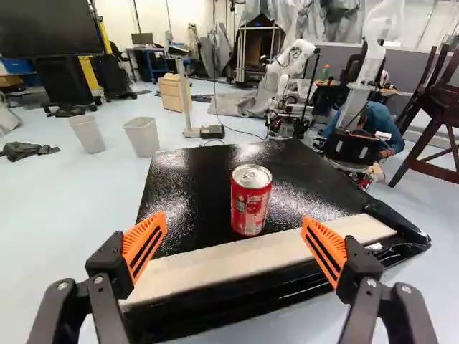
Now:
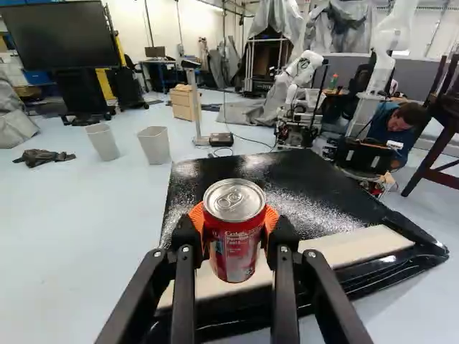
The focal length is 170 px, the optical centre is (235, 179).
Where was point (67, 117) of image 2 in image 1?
[50, 108]
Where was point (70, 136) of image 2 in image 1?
[54, 128]
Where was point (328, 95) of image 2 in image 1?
[320, 86]
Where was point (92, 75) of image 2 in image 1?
[76, 63]
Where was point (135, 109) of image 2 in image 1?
[123, 99]
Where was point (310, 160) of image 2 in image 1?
[298, 151]
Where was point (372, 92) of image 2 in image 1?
[362, 83]
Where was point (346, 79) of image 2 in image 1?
[337, 69]
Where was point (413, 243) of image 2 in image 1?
[395, 231]
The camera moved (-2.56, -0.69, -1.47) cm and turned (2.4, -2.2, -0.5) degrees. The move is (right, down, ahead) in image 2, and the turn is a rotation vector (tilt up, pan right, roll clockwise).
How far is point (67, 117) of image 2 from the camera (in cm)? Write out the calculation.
Same point in image 1: (50, 108)
Lens distortion: too large to triangulate
Depth by eye ≈ 343.4 cm
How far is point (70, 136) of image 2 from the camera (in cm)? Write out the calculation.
Same point in image 1: (54, 128)
Lens distortion: too large to triangulate
Depth by eye ≈ 270.2 cm
